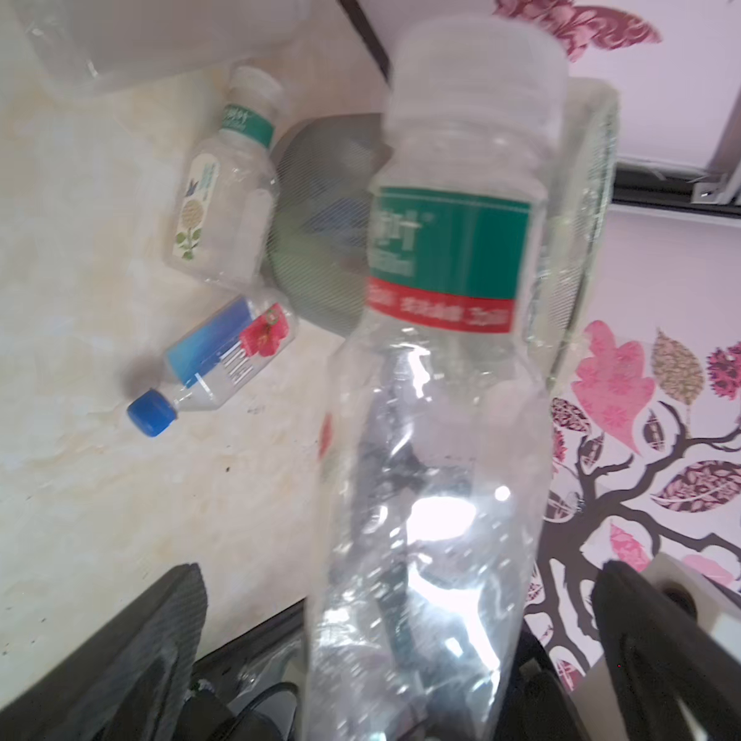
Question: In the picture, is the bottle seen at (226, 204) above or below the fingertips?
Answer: above

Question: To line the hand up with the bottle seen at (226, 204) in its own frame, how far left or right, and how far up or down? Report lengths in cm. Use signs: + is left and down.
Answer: [12.7, -4.0]

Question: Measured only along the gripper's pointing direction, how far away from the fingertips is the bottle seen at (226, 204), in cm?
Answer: 27.4

